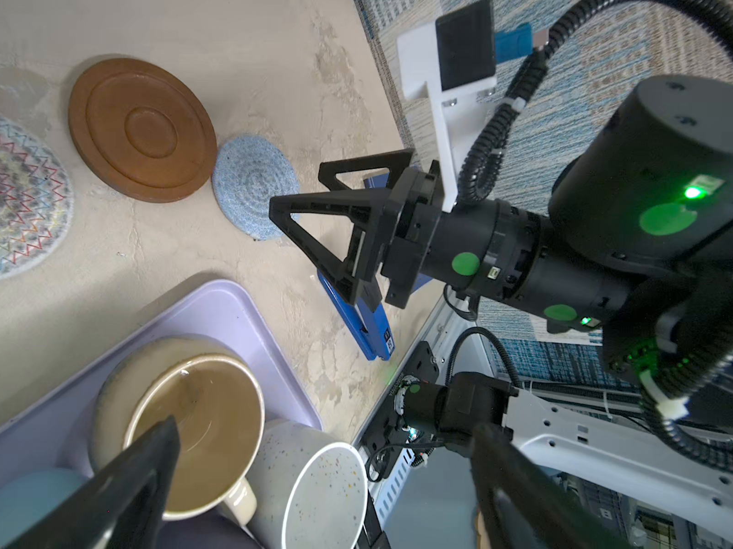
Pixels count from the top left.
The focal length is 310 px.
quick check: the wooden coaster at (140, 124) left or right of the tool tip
I'd say left.

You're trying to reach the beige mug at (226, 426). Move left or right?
Left!

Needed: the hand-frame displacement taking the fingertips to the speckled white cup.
The fingertips need to go 0.7cm to the left, 20.0cm down and 8.0cm forward.

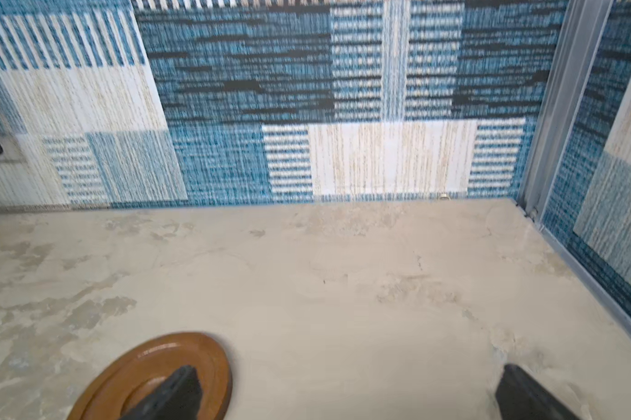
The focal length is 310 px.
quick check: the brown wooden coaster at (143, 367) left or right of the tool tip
I'd say left.

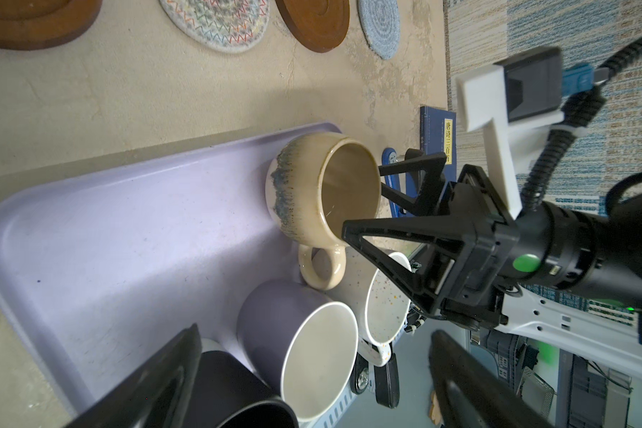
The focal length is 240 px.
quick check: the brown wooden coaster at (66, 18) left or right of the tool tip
I'd say left.

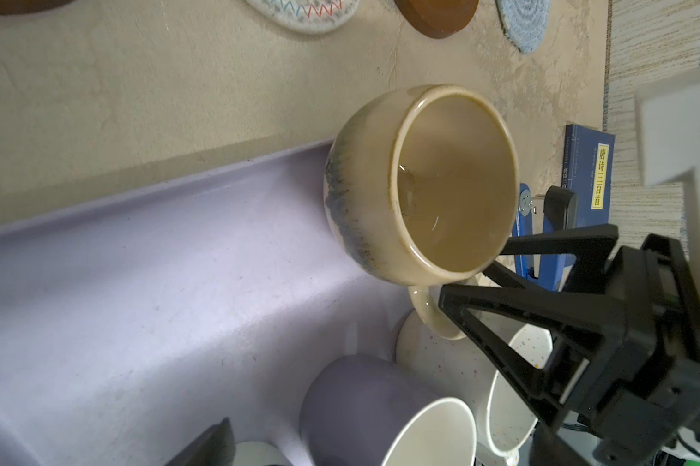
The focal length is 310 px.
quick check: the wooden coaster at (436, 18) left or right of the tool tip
I'd say right.

